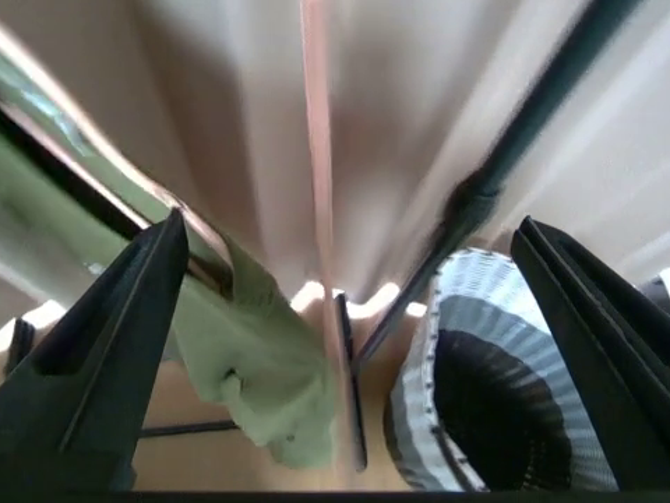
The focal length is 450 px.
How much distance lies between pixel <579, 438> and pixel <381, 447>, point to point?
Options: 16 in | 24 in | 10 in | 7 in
16 in
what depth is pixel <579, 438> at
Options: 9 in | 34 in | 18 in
34 in
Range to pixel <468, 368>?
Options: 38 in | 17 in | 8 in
38 in
